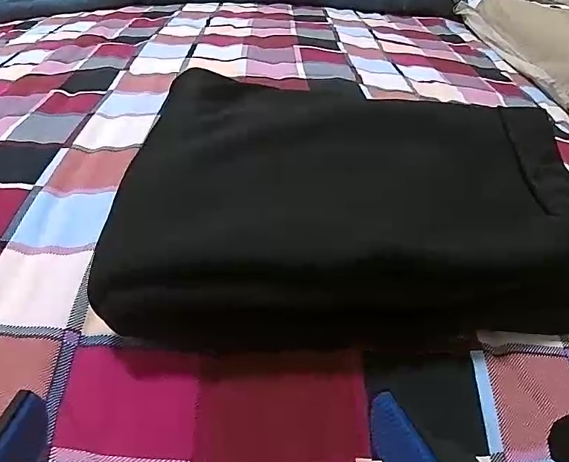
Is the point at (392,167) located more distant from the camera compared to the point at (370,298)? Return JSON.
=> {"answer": true}
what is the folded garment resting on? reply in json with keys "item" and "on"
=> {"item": "folded garment", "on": "bedspread"}
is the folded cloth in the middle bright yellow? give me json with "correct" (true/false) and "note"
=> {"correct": false, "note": "the folded cloth is black, not yellow"}
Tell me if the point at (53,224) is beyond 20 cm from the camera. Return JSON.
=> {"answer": true}
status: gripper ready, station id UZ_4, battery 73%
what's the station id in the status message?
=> it's UZ_4
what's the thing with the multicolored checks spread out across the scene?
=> it's a plaid bedspread or blanket.
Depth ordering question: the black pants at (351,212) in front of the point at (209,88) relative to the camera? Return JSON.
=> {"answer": true}
